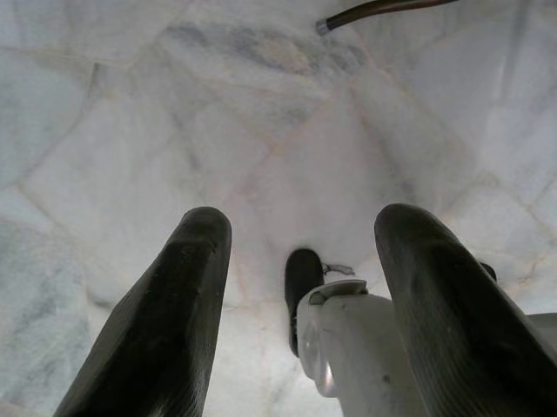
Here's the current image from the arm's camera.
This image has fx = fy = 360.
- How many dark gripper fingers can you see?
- Two
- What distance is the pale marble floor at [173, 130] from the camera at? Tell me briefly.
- Somewhere near 0.661 m.
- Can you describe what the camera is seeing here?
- The camera looks down at a pale, veined stone floor, with two dark gripper fingers reaching in from the bottom. Between them are a rounded black shape and a white, smooth-surfaced part. A thin brown, cable-like object with a grey tip comes in at the top.
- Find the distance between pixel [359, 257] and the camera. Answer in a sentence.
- The depth is 0.649 m.
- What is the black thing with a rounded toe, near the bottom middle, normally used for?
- It looks like a shoe, worn on the foot.
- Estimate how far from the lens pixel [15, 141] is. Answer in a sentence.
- It's 0.666 m away.
